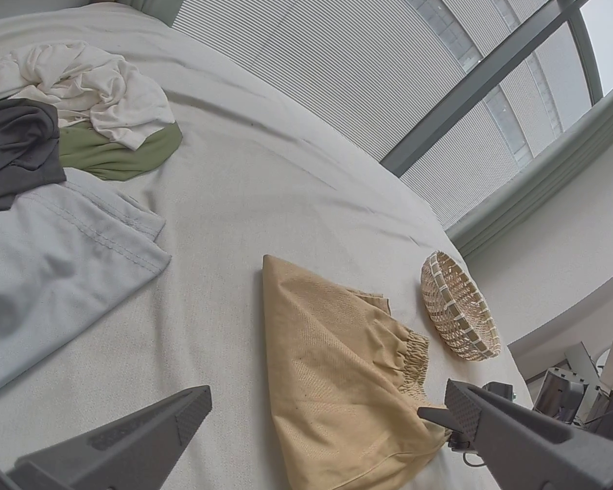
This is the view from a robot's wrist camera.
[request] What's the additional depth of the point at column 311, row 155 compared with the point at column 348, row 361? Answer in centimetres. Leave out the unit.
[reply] 42.8
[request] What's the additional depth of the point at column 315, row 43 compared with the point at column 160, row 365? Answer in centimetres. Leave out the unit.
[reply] 80.8
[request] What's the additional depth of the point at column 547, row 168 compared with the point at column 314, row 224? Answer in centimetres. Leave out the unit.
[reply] 78.3
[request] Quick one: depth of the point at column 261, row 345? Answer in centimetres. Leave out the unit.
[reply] 23.8
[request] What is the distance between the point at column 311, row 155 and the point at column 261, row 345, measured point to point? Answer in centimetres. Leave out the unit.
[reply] 53.5
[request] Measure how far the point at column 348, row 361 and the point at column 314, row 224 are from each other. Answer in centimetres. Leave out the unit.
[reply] 26.6
